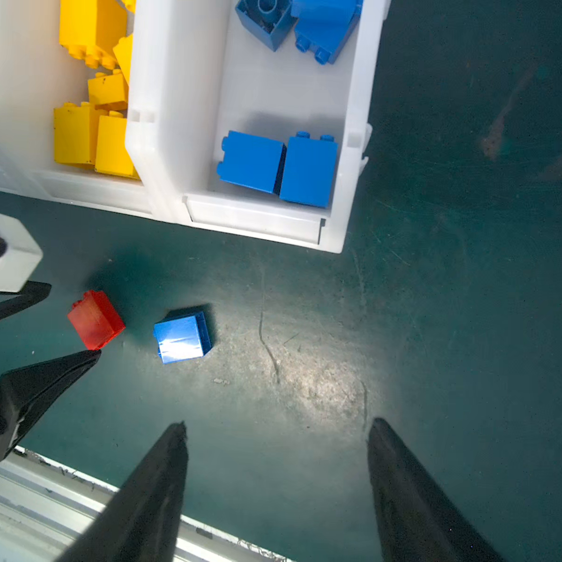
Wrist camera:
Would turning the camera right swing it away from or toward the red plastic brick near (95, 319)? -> away from
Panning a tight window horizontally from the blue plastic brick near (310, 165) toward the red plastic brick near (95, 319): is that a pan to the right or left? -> left
